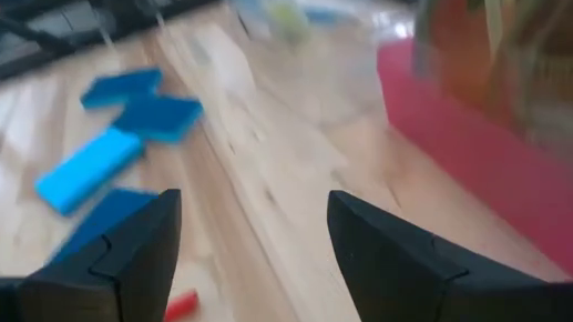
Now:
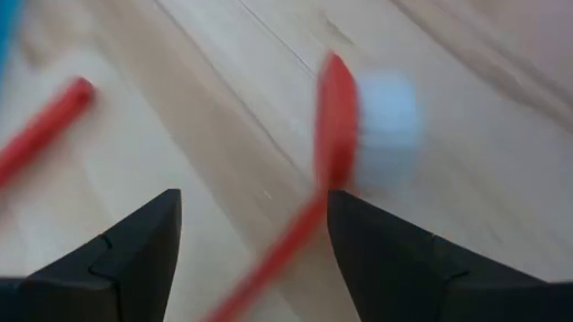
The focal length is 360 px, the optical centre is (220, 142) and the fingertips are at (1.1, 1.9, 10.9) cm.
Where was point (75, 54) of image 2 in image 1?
[195, 271]
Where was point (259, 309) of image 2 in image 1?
out of view
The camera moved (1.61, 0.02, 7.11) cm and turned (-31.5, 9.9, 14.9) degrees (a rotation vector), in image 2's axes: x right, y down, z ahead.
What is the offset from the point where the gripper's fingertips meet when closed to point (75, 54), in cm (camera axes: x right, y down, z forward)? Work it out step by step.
Match in image 1: (195, 271)
Lens distortion: small
Corrected for the turn = (195, 271) rotated by (31.5, -9.9, -14.9) degrees = (141, 80)
Parallax in x = 141 - 75 = 66 px
Pixels from centre = 141 - 220 = -79 px
Depth = (focal length · move right - pixels from centre · move ahead) / parallax = (360 · 1.61 - (-79) · 7.11) / 66 = (579.6 - (-561.69)) / 66 = 1141.29 / 66 = 17.3 cm
Right of the camera = (x - centre x) · depth / focal length = (75 - 220) · 17.3 / 360 = -7.0 cm
Down from the camera = (y - centre y) · depth / focal length = (54 - 142) · 17.3 / 360 = -4.2 cm
From the fingertips = (right, down, depth) - fingertips = (-7.0, -4.2, 17.3) - (1.1, 1.9, 10.9) = (-8.1, -6.1, 6.4) cm
Is that point where the fingertips would close? no
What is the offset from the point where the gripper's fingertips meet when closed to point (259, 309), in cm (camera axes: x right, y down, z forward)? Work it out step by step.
Match in image 1: out of view, so can't triangulate
Depth ≈ 13.9 cm
Right of the camera = (x - centre x) · depth / focal length = (259 - 220) · 13.9 / 360 = 1.5 cm
Down from the camera = (y - centre y) · depth / focal length = (309 - 142) · 13.9 / 360 = 6.4 cm
From the fingertips = (right, down, depth) - fingertips = (1.5, 6.4, 13.9) - (1.1, 1.9, 10.9) = (0.4, 4.5, 3.0) cm
Is that point where the fingertips would close? no
